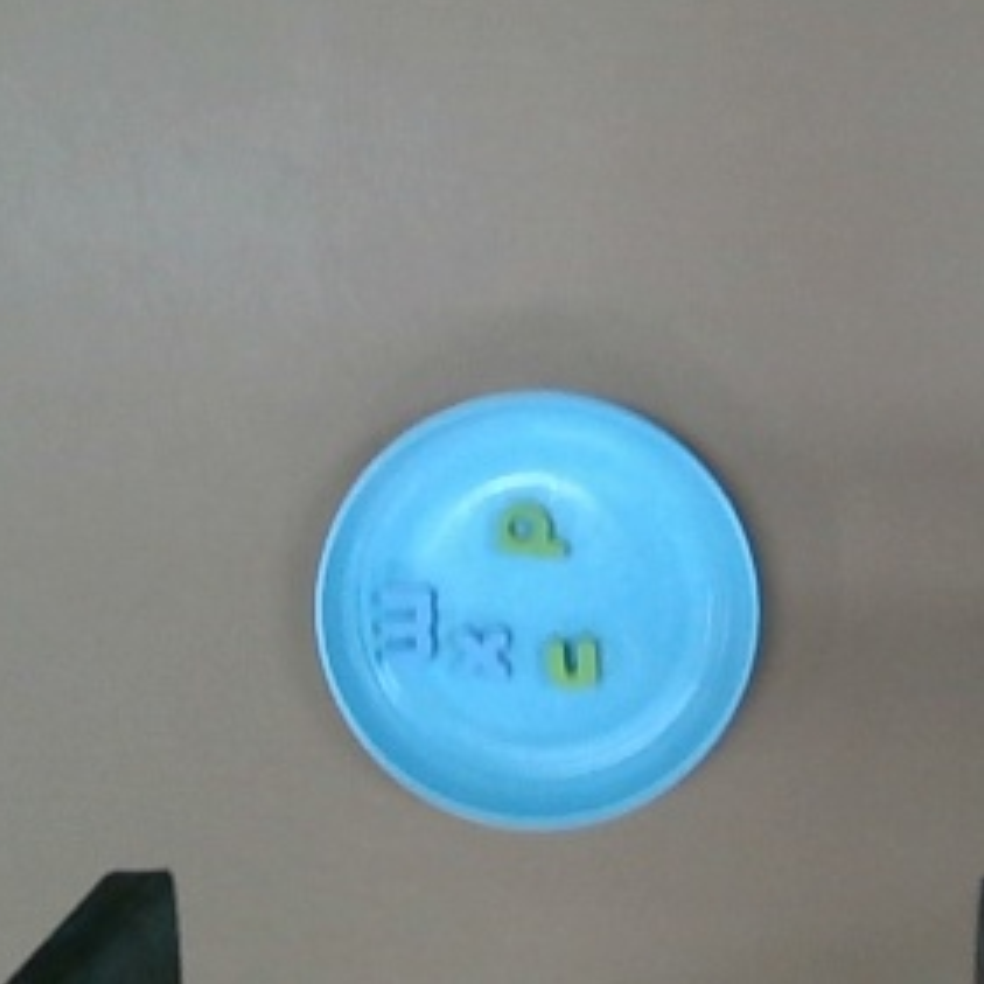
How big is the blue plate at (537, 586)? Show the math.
Real size ≈ 20.0 cm
Edges: (316, 611), (758, 611)
Apparent size = 758 - 316 = 442 px
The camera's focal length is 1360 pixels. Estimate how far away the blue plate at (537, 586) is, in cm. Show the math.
Distance = focal length × real size / apparent size = 1360 × 20.0 / 442 = 61.5 cm
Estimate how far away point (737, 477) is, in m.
0.64
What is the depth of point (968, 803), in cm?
65.1
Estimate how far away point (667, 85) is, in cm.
61.7
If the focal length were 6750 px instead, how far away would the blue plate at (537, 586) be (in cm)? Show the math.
Distance = focal length × real size / apparent size = 6750 × 20.0 / 442 = 305.4 cm
